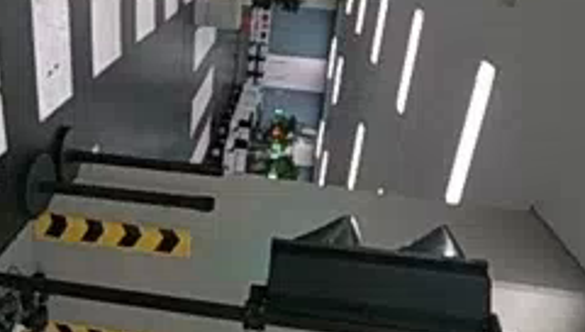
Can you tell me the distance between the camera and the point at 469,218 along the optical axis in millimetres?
3113

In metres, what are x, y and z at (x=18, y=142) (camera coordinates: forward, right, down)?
(2.233, -1.232, -0.101)

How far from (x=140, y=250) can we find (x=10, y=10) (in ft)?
4.101

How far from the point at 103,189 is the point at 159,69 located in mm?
2611

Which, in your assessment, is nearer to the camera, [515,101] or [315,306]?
[315,306]

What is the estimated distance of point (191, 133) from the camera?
23.598 ft

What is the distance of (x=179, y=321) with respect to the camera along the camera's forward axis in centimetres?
269.8

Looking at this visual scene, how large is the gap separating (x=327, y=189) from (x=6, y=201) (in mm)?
1792

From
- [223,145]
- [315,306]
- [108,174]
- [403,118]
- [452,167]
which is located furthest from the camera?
[223,145]

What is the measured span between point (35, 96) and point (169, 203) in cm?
81.2

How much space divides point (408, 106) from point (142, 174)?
13.091 ft

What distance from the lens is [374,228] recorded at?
288.9 centimetres

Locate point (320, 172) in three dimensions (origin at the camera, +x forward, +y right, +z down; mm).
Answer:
(12631, 609, 130)

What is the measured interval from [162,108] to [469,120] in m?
2.814

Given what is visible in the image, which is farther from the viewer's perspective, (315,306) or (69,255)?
(69,255)

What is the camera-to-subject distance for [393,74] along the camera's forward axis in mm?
7257

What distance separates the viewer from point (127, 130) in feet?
13.128

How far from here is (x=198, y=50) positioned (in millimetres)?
6920

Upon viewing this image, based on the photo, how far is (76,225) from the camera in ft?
8.222

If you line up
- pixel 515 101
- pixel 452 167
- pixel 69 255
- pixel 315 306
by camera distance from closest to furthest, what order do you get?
pixel 315 306 → pixel 69 255 → pixel 515 101 → pixel 452 167

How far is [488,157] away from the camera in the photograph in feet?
13.134

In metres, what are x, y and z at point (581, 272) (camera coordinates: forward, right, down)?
(2.753, 1.361, 0.501)

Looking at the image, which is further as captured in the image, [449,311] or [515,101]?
[515,101]
